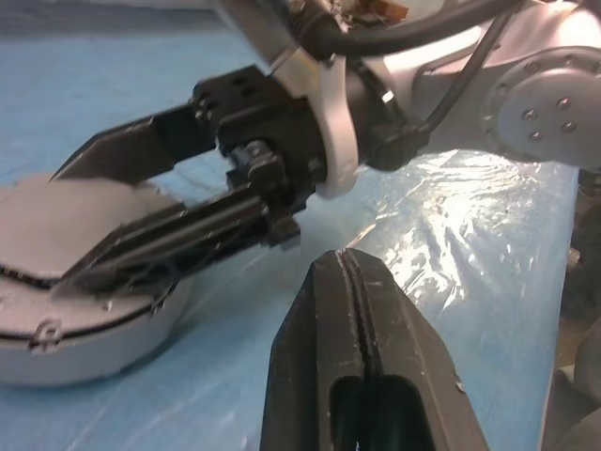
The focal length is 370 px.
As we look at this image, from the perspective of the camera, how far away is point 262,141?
0.13 metres

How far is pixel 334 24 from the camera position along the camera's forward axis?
9.1cm

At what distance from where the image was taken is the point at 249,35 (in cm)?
11.9

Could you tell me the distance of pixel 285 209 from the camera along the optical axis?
0.14 m

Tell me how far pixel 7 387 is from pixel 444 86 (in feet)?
0.68

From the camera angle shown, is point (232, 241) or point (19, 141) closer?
point (232, 241)

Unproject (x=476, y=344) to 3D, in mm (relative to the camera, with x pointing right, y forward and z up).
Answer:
(94, 200, -64)

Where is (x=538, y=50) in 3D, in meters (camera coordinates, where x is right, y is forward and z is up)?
(0.093, 0.144, 0.070)

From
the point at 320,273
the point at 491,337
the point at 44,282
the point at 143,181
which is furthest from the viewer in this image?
the point at 491,337

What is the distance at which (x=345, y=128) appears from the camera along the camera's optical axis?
137 mm

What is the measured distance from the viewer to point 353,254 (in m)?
0.09

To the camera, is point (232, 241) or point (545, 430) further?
point (545, 430)

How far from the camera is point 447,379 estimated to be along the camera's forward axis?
2.38 inches

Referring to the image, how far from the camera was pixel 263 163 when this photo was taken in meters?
0.12

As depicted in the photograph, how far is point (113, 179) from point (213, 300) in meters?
0.07

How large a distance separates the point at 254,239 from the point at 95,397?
0.09m

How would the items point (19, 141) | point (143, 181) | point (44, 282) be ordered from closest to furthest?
point (44, 282) < point (143, 181) < point (19, 141)

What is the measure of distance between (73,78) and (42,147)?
0.474 feet

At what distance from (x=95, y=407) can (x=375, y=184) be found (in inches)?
9.82

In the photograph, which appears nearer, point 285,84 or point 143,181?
point 285,84

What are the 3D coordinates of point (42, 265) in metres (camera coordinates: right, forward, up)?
(-0.087, 0.122, -0.013)

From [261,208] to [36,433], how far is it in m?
0.11

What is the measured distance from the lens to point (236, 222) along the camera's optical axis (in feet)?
0.40
